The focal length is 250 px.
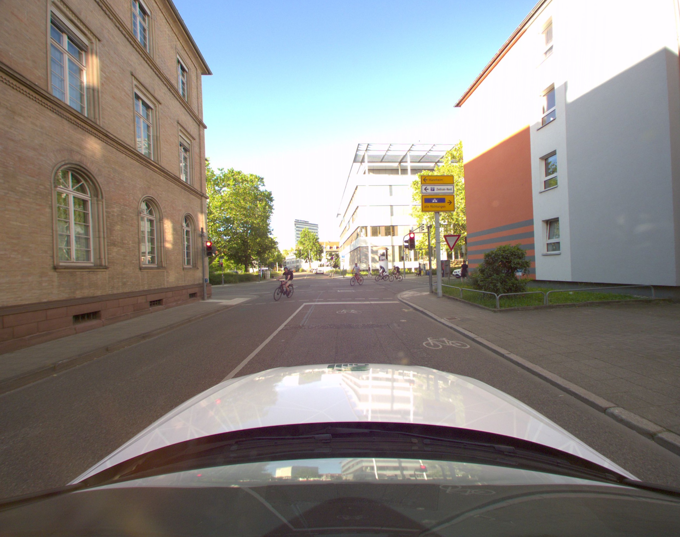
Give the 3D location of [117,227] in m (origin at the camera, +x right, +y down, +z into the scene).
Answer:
(-7.51, -1.29, 8.42)

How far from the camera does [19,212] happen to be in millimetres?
5636

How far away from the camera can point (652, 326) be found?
16.8 feet

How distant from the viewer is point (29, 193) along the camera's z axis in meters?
5.86

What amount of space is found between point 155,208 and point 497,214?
16.8 m

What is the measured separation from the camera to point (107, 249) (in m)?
7.96

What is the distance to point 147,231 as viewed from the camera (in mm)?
10204

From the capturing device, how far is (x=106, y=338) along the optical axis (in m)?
6.28

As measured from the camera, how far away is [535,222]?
11.7 meters

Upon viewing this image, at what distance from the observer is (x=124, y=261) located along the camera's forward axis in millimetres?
8650

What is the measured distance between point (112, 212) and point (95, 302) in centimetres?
288

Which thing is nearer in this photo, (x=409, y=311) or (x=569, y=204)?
(x=409, y=311)

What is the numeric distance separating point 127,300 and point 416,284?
17776mm

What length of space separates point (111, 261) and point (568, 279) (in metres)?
16.6

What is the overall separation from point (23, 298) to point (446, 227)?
43.1 m

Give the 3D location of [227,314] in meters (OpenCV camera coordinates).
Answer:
(-4.53, 1.81, 9.79)

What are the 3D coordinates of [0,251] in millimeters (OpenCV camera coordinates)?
(-7094, -309, 5239)

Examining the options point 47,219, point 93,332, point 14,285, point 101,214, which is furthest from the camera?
point 101,214

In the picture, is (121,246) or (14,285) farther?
(121,246)

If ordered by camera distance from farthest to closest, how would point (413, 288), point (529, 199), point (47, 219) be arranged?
point (413, 288)
point (529, 199)
point (47, 219)

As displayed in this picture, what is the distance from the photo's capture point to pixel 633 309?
6.74 metres

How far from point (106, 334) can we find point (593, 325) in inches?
459

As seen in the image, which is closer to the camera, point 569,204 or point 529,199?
point 569,204
